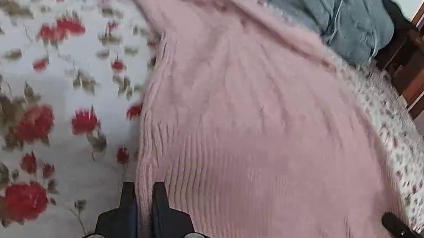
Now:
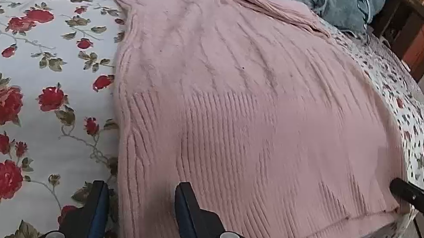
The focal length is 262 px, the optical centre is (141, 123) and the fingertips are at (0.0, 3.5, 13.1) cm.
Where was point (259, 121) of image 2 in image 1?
[269, 160]
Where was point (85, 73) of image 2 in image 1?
[118, 99]
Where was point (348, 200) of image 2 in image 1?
out of view
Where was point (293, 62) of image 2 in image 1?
[306, 100]
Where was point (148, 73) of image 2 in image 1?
[175, 102]
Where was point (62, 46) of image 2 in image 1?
[96, 66]
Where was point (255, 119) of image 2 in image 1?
[266, 158]
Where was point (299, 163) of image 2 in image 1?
[301, 201]
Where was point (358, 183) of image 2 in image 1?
[350, 222]
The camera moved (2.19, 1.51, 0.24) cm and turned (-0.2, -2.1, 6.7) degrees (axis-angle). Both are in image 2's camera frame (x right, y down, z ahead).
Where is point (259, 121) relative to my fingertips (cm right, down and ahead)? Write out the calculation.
Match in image 1: (269, 160)
Lens distortion: too large to triangulate
Estimated depth ≈ 15.2 cm
Right of the camera ≈ 7.4 cm
Down from the camera ≈ -0.1 cm
Offset = (right, down, depth) - fingertips = (7.4, -0.1, 15.2) - (0.0, 3.5, 13.1) = (7.4, -3.6, 2.1) cm
Between the fingers? no
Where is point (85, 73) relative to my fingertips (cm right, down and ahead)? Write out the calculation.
Match in image 1: (118, 99)
Lens distortion: small
Without the rotation = (118, 99) rotated by (0.2, 2.1, -6.7) degrees = (125, 100)
Parallax in x = 125 - 85 = 40 px
Pixels from centre = 125 - 141 = -16 px
Depth = (focal length × move right - pixels from centre × move ahead) / parallax = (262 × 2.19 - (-16) × 0.24) / 40 = (573.78 - (-3.84)) / 40 = 577.62 / 40 = 14.4 cm
Right of the camera ≈ -3.2 cm
Down from the camera ≈ -2.9 cm
Offset = (right, down, depth) - fingertips = (-3.2, -2.9, 14.4) - (0.0, 3.5, 13.1) = (-3.2, -6.4, 1.3) cm
Between the fingers? no
